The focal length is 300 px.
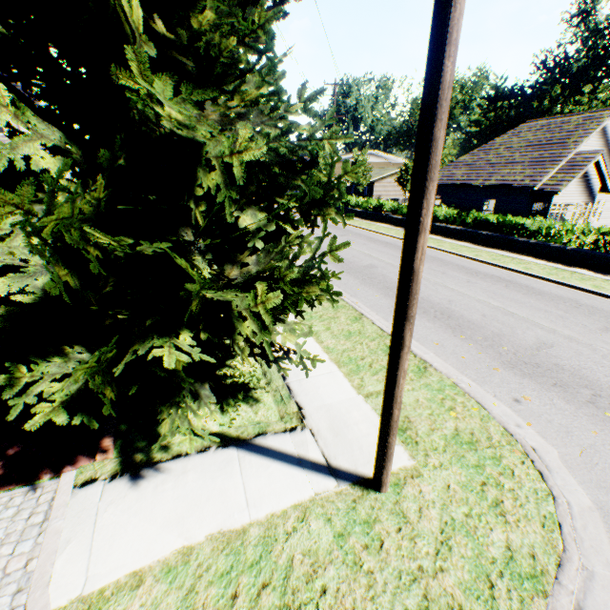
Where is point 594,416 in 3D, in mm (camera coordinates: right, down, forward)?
(4998, 1935, 5270)

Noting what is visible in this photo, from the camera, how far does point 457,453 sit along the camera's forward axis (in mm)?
4457

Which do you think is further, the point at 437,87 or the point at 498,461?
the point at 498,461

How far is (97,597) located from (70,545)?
73 centimetres

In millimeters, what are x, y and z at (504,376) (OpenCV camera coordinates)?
(4174, 1504, 6375)

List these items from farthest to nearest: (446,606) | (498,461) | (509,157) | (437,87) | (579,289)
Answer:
(509,157) > (579,289) > (498,461) > (446,606) > (437,87)

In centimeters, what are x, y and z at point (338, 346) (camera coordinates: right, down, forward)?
(81, 99, 727)

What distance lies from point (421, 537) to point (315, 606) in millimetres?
1354

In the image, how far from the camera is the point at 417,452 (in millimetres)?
4469

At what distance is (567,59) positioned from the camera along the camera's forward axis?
2468 inches

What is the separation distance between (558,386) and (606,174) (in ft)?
66.1

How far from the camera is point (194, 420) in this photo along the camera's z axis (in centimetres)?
504

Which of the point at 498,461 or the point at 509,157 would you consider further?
the point at 509,157

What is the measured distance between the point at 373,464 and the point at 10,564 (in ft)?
13.8

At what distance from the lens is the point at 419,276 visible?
2807 mm

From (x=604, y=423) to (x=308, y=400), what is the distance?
16.4ft

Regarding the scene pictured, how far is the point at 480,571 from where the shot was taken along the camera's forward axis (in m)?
3.12

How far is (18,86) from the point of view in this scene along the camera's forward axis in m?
17.1

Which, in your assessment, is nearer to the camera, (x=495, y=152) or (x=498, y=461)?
(x=498, y=461)

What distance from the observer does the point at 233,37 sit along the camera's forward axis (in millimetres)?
3242

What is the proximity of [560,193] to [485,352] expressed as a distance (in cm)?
1603

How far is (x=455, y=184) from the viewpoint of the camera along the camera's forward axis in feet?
77.0

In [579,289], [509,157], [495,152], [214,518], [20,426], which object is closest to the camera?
[214,518]
